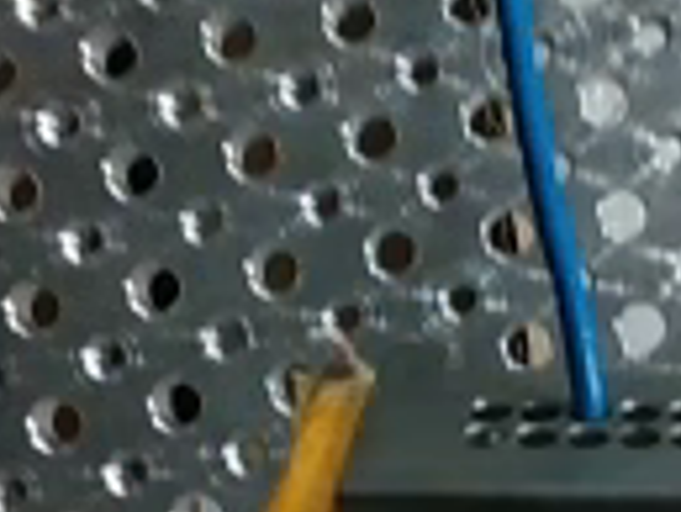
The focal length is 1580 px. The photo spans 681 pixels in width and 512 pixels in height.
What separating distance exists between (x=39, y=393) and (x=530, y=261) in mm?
88

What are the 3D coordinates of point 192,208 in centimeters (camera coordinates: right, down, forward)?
(-2.5, -0.8, 28.8)

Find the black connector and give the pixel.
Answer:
(615, 430)

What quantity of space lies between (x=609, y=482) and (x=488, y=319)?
0.581ft

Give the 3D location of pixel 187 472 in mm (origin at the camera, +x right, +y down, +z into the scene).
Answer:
(-26, 38, 287)

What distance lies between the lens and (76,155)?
291mm

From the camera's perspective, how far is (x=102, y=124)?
0.953 ft

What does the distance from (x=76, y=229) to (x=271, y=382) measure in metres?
0.042

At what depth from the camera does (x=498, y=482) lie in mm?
107

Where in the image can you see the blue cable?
(530, 87)

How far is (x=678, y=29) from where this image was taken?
0.278 meters

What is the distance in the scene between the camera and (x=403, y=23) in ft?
0.933

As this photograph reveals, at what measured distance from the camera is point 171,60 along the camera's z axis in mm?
289

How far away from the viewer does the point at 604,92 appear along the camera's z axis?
0.921ft

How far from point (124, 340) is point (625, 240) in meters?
0.089

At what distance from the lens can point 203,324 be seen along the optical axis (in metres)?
0.286
